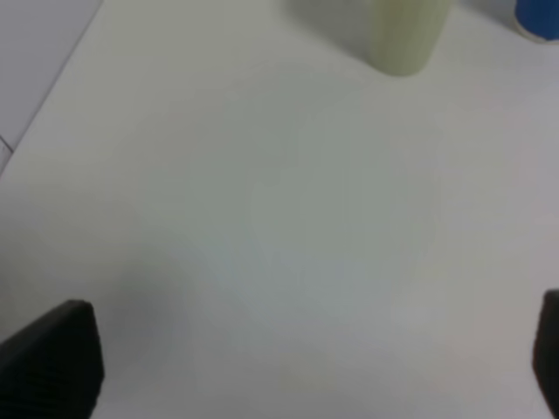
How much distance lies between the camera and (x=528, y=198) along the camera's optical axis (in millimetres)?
374

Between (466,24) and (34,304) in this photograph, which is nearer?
(34,304)

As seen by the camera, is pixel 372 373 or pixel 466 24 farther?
pixel 466 24

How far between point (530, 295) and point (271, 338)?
0.164 metres

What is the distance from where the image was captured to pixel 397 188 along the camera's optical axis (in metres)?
0.379

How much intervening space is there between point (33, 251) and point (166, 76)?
17.6 cm

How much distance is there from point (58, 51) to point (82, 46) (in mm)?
25

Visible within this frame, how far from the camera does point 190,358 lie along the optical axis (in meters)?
0.314

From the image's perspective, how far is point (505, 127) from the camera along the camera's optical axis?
409 mm

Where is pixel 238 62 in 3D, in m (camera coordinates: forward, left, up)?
(0.449, 0.034, 0.121)

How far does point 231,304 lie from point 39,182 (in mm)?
170

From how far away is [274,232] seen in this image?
36.0 centimetres

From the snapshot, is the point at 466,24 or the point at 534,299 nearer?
the point at 534,299

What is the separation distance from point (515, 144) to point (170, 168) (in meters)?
0.257

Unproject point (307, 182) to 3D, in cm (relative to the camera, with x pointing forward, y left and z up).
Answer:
(38.1, -2.1, 1.7)

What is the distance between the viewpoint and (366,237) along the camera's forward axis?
14.04 inches

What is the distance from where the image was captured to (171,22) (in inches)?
18.76

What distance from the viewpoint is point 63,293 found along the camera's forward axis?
33.7cm

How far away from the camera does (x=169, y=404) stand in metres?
0.300

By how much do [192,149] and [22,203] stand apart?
0.124m

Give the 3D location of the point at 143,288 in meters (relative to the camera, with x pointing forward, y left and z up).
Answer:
(0.338, 0.086, -0.052)
